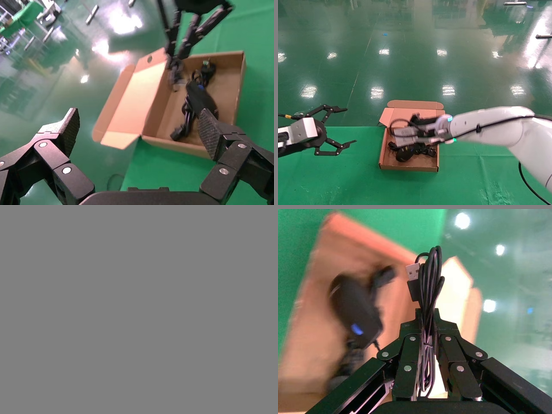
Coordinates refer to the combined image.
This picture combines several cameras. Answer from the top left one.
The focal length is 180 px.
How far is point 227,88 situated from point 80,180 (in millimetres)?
326

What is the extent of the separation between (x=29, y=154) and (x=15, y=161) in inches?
0.41

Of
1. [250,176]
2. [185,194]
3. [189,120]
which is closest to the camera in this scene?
[185,194]

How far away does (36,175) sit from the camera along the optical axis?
10.0 cm

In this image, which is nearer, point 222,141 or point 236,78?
point 222,141

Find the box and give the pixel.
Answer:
(220,58)

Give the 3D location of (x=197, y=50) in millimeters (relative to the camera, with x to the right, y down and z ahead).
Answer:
(136, -118, 428)

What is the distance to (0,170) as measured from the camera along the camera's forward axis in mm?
84

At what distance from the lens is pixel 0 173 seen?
0.08 m

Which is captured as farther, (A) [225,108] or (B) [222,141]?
(A) [225,108]

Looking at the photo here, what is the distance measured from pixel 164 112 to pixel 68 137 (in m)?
0.27

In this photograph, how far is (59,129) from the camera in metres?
0.12

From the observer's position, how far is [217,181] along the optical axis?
0.08 meters

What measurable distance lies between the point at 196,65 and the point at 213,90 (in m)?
0.06

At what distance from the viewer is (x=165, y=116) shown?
37.8 cm

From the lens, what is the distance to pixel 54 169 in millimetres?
85

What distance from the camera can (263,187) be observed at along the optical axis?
0.336ft

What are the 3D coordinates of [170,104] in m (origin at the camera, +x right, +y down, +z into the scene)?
(0.068, 0.005, 0.385)
